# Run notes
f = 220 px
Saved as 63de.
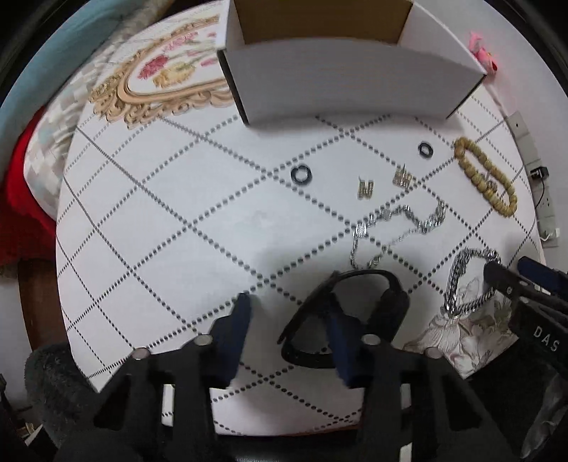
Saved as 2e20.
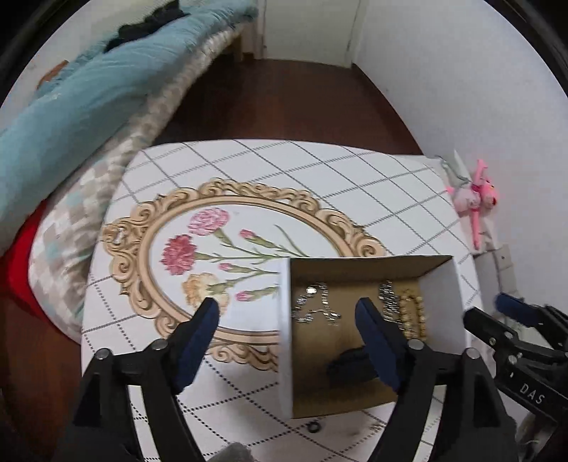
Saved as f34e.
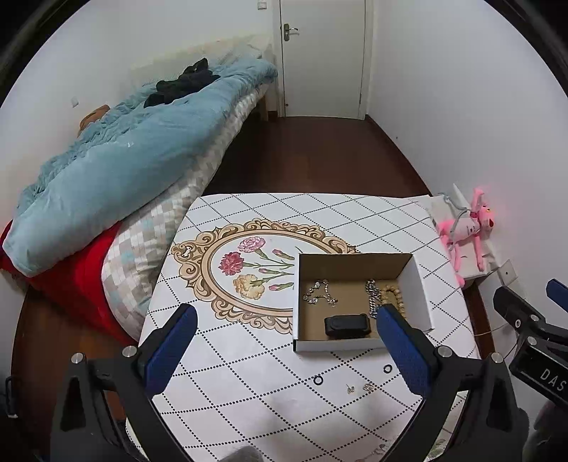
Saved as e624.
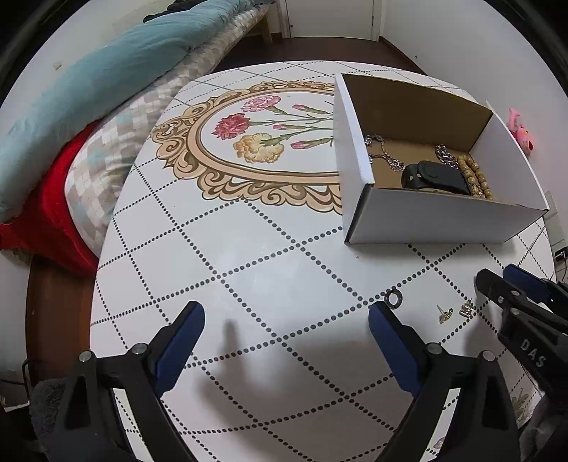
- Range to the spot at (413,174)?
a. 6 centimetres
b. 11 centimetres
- b
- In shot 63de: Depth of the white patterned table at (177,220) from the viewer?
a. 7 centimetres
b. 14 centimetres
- b
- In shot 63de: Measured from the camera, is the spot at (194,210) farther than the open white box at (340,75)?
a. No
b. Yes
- b
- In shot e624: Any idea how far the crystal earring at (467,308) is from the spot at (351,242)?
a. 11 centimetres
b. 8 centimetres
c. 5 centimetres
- a
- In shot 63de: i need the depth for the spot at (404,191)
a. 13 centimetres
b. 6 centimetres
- a
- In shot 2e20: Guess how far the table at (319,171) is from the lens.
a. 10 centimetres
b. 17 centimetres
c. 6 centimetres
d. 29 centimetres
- d
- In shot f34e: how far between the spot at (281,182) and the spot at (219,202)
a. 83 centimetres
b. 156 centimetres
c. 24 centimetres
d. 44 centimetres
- a
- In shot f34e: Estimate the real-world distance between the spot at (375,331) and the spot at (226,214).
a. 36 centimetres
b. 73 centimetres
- a
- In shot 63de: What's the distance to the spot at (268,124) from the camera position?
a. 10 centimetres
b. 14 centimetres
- b
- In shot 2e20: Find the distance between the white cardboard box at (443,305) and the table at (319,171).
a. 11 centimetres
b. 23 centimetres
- b
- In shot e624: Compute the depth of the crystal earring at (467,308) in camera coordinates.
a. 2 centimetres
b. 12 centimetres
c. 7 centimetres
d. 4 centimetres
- b
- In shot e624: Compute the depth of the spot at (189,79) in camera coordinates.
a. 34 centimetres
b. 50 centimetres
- a
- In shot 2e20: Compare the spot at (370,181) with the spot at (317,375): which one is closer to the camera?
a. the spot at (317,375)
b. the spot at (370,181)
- a
